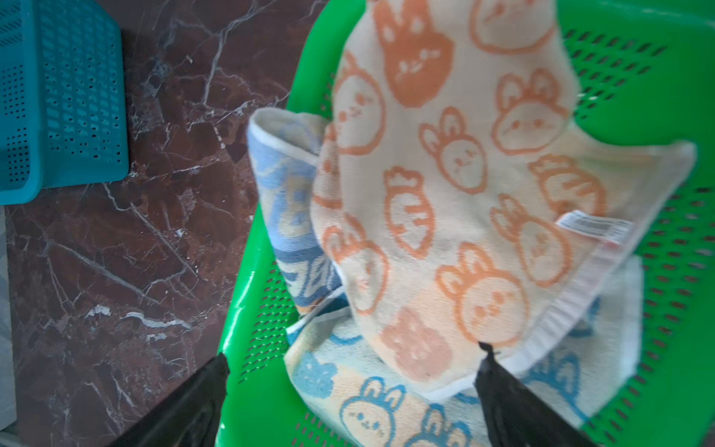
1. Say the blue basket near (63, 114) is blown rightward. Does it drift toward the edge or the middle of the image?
the middle
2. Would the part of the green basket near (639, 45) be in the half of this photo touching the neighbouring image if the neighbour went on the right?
yes
